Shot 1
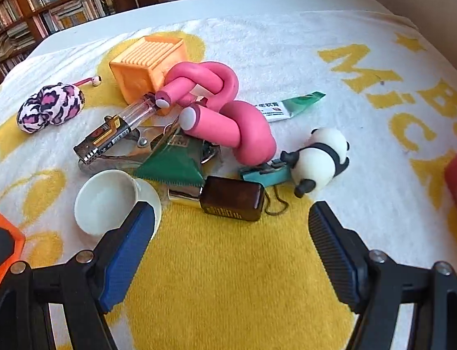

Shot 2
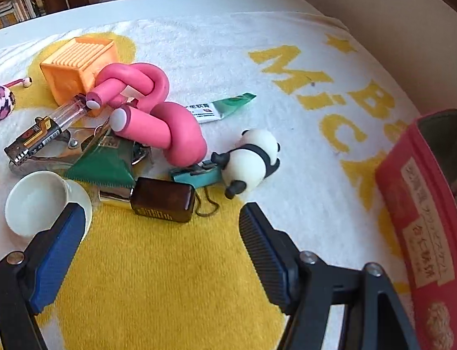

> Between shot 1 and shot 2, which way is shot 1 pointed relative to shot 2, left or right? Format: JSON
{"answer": "left"}
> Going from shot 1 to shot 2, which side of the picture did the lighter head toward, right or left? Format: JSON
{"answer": "left"}
